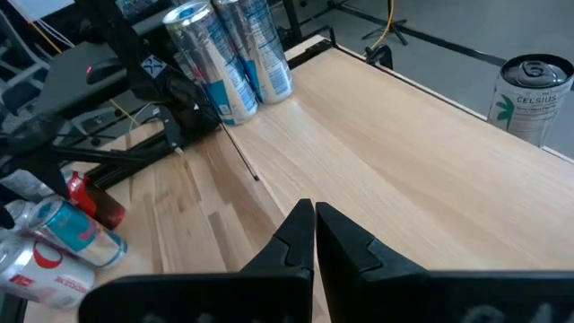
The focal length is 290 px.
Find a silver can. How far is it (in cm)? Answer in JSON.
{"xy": [200, 37], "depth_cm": 28.5}
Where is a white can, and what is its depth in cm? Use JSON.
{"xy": [45, 277], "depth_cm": 38.3}
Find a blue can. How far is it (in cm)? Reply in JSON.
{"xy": [60, 223], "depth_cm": 38.6}
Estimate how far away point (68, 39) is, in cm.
235.3
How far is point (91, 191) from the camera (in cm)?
47.2
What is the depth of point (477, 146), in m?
0.244
